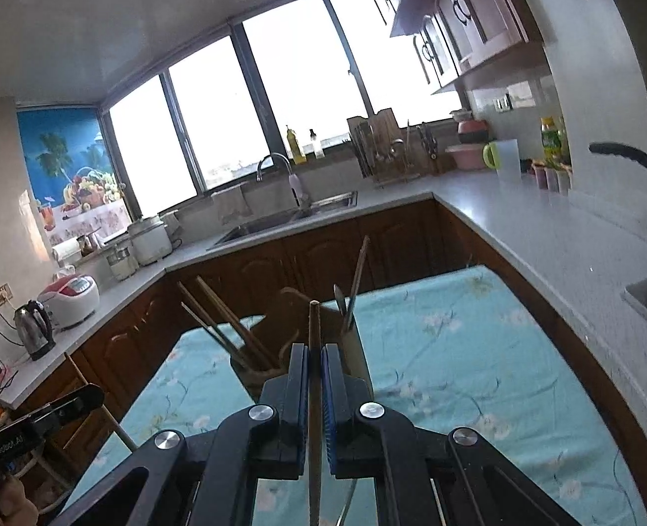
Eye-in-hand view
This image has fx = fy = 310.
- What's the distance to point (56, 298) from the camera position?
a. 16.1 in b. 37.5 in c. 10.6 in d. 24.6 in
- b
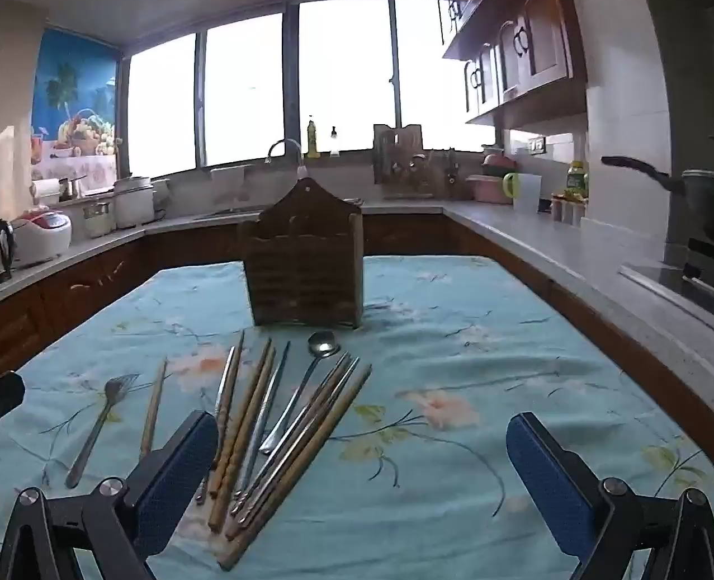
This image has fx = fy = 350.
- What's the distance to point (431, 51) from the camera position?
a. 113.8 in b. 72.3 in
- b
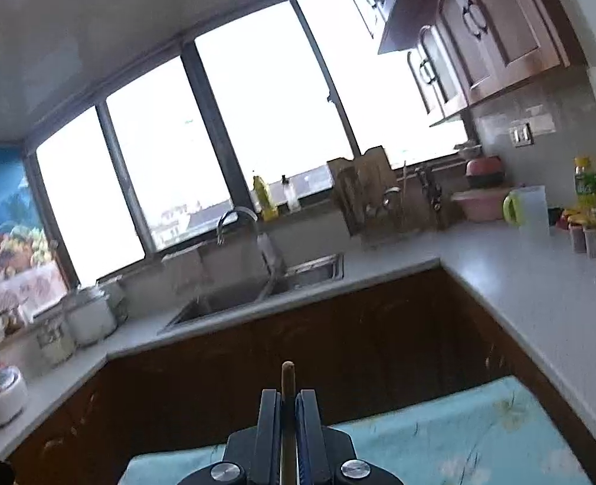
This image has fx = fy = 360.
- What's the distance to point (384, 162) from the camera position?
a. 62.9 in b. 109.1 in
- a
